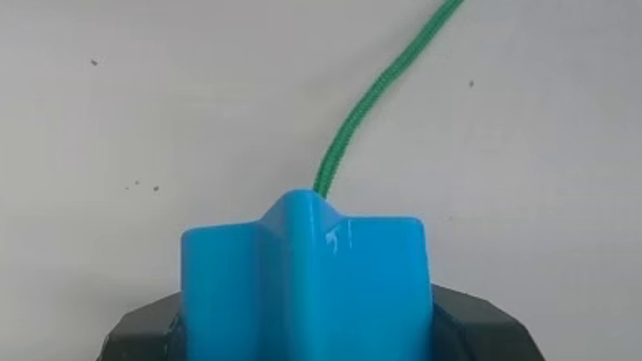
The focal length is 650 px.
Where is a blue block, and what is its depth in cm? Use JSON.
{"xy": [306, 333], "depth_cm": 7.6}
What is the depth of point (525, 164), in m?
0.14
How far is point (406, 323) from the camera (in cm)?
8.1
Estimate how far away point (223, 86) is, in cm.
14.1
